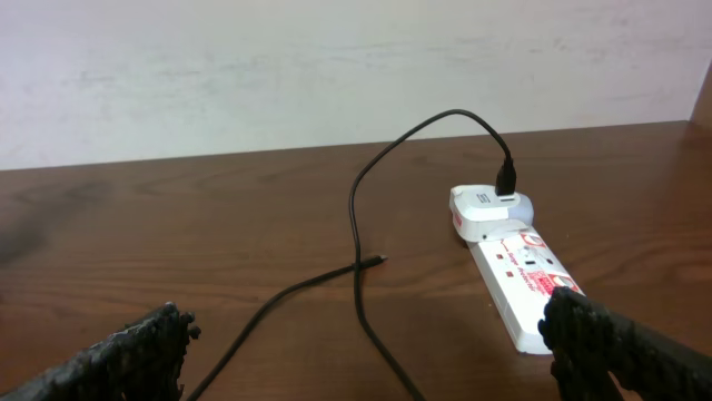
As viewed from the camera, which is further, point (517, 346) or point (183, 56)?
point (183, 56)

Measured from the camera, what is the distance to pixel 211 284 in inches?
13.78

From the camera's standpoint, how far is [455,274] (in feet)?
1.093

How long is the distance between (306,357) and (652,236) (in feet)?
1.156

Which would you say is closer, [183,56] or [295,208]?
[295,208]

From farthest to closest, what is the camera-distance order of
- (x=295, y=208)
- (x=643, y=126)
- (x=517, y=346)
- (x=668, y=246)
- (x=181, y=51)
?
(x=643, y=126), (x=181, y=51), (x=295, y=208), (x=668, y=246), (x=517, y=346)

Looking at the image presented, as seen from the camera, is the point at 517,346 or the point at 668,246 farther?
the point at 668,246

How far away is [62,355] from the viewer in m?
0.293

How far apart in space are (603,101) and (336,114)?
42.9cm

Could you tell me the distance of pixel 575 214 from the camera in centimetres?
39.7

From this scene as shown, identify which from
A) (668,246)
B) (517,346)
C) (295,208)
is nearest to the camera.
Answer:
(517,346)

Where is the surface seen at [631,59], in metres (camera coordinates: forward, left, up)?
(0.541, -0.423, 0.211)

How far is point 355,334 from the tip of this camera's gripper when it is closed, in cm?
20.5

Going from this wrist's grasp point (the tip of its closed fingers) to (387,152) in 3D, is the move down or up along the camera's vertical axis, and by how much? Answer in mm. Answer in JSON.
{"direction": "up", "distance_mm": 107}

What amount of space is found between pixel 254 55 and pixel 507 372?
0.513 meters

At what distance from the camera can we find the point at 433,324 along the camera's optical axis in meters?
0.288

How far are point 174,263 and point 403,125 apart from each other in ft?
1.299

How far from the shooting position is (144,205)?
0.494 m

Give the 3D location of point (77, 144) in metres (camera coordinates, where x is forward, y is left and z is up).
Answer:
(0.612, 0.471, 0.094)

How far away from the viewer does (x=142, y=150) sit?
0.617 meters

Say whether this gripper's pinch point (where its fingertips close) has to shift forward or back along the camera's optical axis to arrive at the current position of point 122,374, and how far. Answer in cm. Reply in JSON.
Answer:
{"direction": "back", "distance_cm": 2.4}

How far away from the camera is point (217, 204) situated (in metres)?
0.478

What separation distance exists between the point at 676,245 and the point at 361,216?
1.027 feet

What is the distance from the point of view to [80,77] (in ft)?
1.822

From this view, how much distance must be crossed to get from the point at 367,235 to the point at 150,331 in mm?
321

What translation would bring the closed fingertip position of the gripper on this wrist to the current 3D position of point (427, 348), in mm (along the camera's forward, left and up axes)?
(176, -57, -77)

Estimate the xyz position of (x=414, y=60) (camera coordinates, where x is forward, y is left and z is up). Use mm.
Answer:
(547, -94, 210)
